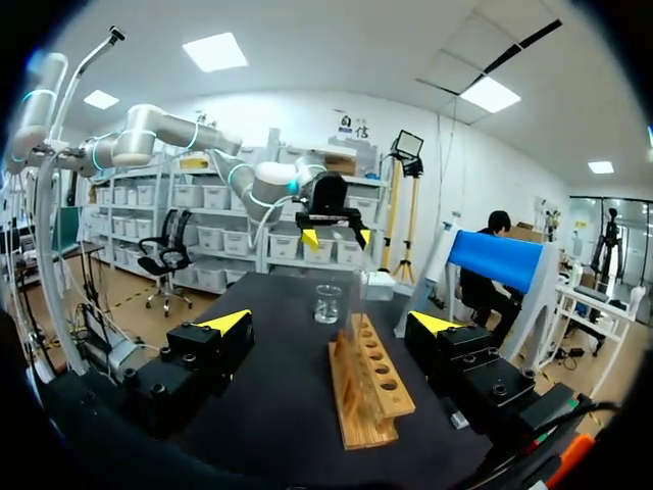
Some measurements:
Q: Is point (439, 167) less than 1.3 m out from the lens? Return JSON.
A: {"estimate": false}
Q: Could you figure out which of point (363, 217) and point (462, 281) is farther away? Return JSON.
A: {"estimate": "point (363, 217)"}
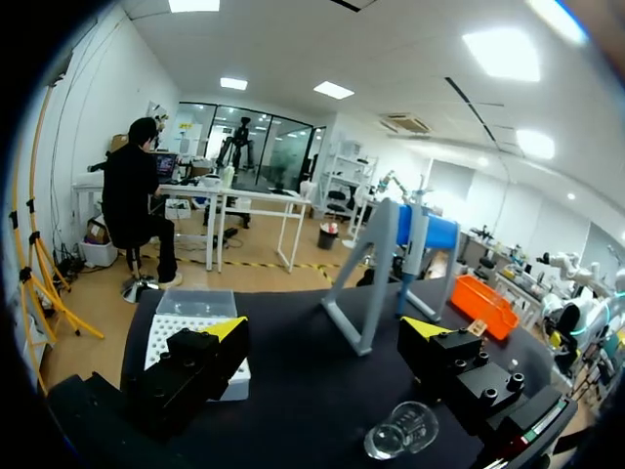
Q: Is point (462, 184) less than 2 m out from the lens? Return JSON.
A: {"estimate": false}
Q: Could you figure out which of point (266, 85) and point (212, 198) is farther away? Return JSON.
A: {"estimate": "point (266, 85)"}
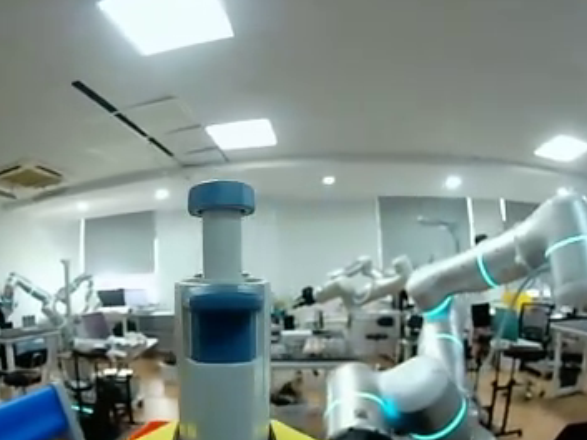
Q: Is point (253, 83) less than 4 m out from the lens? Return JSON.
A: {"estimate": true}
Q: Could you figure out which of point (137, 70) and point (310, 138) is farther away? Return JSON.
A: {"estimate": "point (310, 138)"}
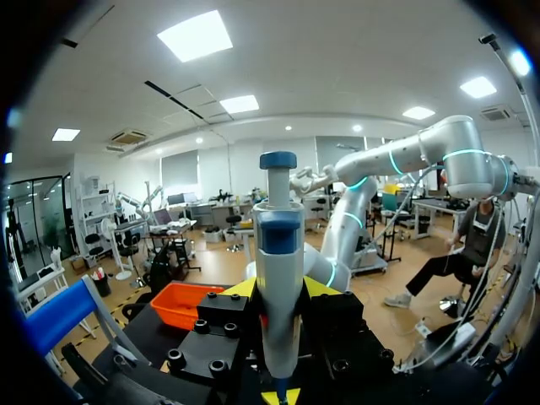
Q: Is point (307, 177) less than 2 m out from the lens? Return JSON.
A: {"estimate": false}
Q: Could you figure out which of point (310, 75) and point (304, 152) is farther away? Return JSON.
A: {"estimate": "point (304, 152)"}
